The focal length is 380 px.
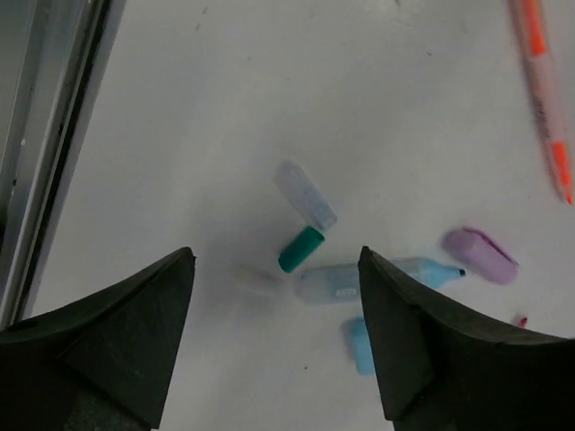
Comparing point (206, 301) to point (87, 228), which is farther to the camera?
point (206, 301)

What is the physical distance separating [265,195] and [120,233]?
0.301 feet

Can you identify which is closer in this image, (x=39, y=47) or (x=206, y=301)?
(x=39, y=47)

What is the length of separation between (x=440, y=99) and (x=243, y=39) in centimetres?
10.3

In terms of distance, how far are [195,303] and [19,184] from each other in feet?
0.41

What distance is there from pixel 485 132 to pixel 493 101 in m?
0.02

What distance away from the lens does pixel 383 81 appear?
18.9 cm

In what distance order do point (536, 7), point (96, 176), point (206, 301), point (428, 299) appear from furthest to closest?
point (206, 301) > point (96, 176) > point (536, 7) > point (428, 299)

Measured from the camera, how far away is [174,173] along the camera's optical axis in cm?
21.1

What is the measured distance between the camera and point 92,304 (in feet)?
0.30

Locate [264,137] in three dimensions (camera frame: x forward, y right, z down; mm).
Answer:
(202, -12, -41)

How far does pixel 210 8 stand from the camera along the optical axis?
0.17 meters

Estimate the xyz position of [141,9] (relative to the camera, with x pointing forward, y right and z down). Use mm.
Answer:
(173, -68, -95)

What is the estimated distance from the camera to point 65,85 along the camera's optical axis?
188 millimetres

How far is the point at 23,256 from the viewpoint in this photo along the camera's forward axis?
23.4cm

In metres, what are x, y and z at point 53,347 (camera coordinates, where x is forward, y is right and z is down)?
(0.062, -0.039, 0.022)

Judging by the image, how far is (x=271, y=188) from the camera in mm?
216

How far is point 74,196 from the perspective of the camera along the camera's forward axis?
8.58 inches

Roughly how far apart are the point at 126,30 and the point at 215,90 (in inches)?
1.91

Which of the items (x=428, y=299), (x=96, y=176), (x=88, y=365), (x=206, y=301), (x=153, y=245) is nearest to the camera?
(x=88, y=365)

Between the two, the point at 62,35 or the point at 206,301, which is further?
the point at 206,301

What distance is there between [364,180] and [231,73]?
3.60 inches

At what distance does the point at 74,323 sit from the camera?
0.252 feet
